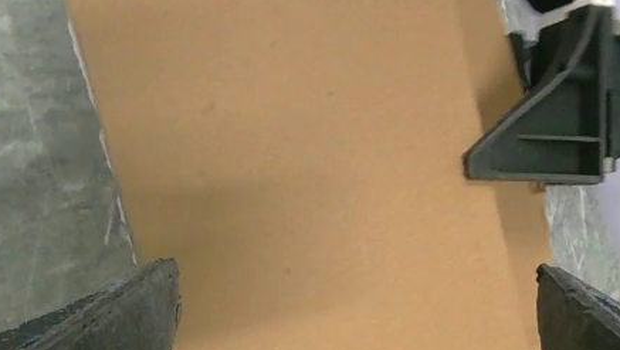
estimated depth of the surface at (619,346) (mm) = 91
depth to the surface at (290,74) (mm) = 293
the surface at (406,38) depth estimate (mm) = 309
3D distance between the surface at (139,129) and the surface at (199,44) (mm) = 46
direct distance the surface at (619,346)–the surface at (247,298) (mm) = 205
